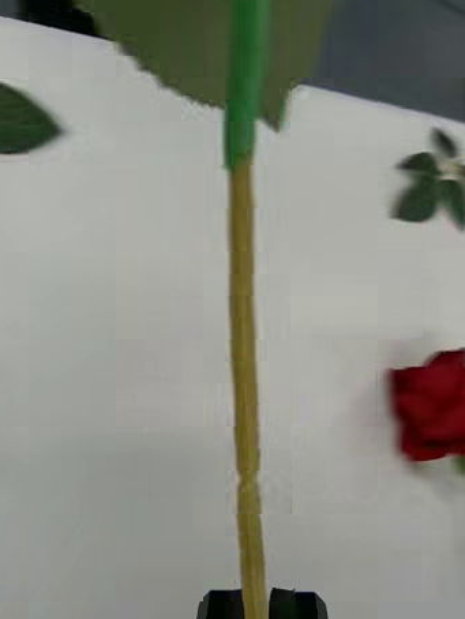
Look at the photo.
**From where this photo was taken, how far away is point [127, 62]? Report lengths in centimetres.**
About 43.8 cm

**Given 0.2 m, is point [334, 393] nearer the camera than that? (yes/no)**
No

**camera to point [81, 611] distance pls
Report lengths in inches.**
About 11.1 in

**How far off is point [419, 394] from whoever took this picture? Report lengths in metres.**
About 0.383 m

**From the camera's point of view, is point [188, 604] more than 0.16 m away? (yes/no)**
Yes

